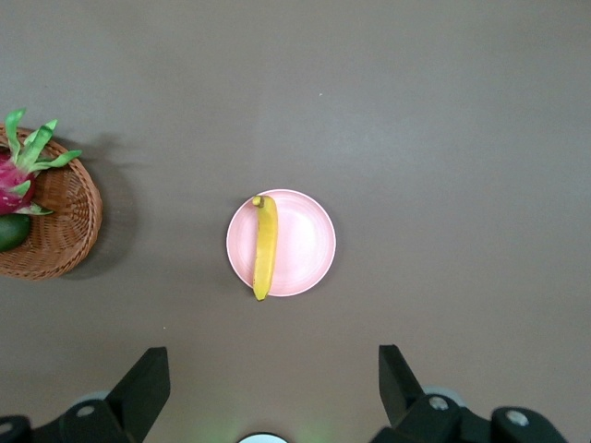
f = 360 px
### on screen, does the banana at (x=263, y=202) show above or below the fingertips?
above

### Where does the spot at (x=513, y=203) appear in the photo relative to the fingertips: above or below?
above

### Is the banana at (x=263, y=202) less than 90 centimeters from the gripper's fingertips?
yes

